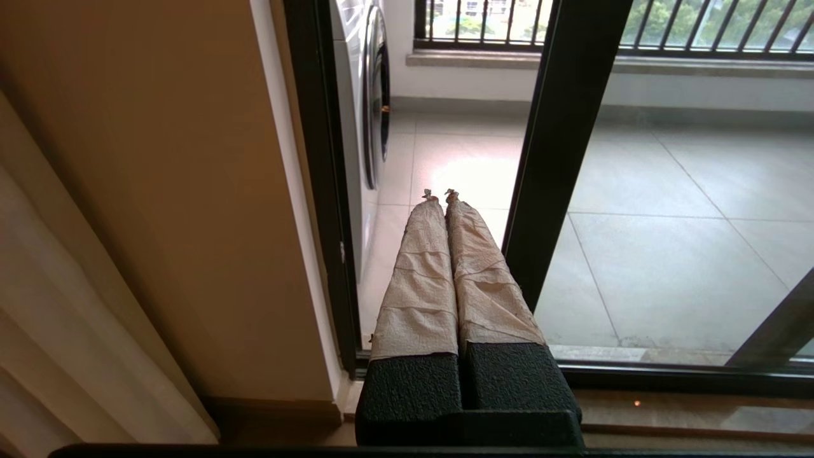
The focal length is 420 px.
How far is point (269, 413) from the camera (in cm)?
95.5
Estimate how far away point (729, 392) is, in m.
0.992
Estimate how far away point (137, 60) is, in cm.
41.7
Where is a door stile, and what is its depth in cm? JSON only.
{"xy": [559, 140], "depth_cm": 55.6}
